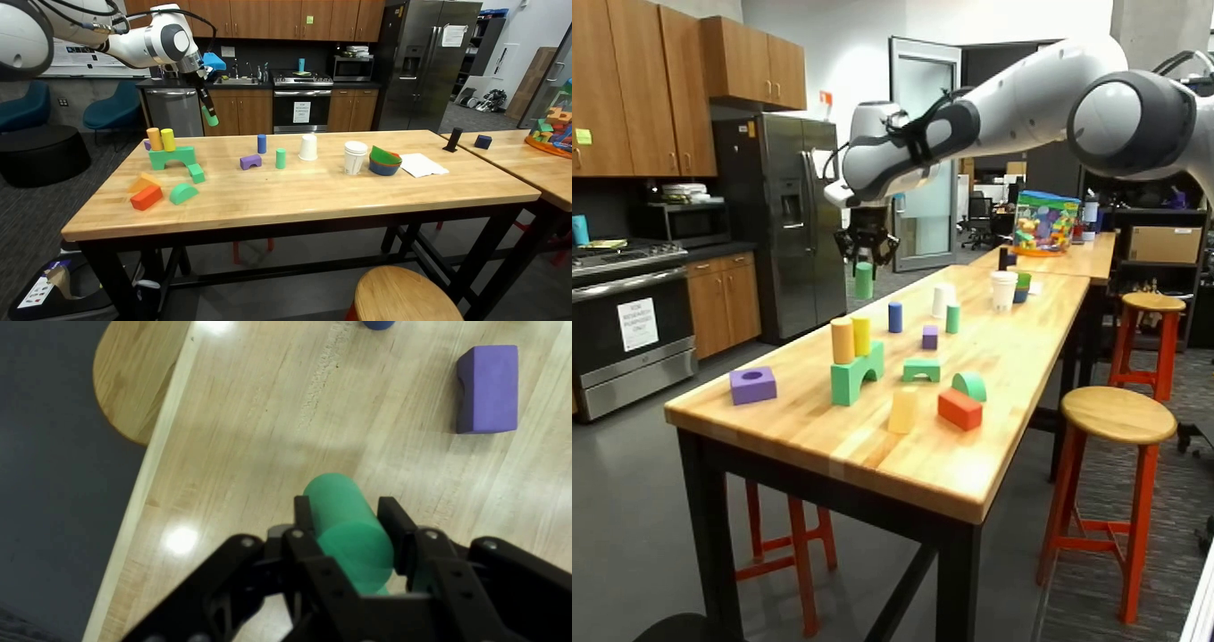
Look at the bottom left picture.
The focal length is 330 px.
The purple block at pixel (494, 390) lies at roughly 295 mm from the camera.
